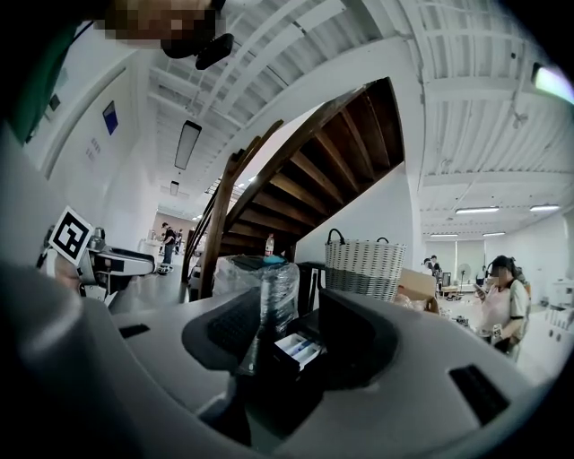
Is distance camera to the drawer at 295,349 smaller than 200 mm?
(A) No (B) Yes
A
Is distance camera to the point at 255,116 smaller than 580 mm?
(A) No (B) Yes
A
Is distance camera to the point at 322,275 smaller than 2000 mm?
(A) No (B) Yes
B
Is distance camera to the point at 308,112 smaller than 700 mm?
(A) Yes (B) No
B
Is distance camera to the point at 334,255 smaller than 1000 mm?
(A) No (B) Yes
B
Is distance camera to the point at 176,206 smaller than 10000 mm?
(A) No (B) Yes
B
